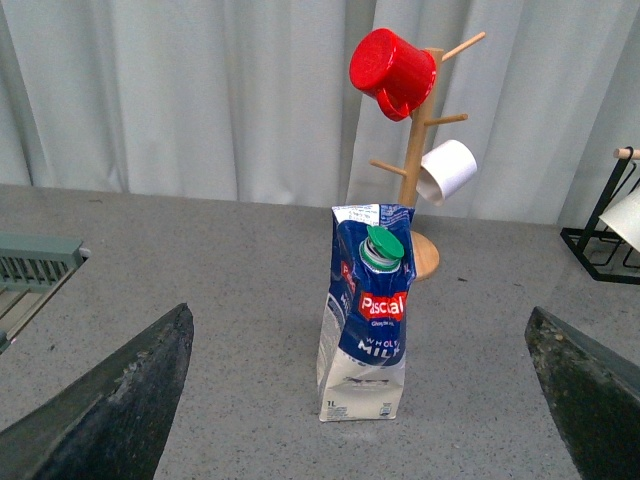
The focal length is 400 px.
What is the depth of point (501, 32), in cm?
55.2
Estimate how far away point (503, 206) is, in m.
0.713
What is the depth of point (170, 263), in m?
0.569
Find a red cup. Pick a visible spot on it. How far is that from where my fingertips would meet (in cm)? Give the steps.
Where the fingertips would meet: at (360, 319), depth ≈ 10.2 cm
Red cup: at (390, 70), depth ≈ 40.2 cm
Forward = object depth - fingertip depth = 40.2 - 10.2 = 30.0 cm
Right of the fingertips ≈ 6.1 cm
Down from the fingertips ≈ -19.6 cm
Straight-line distance = √(forward² + right² + down²) = √(30.0² + 6.1² + (-19.6)²) = 36.4 cm
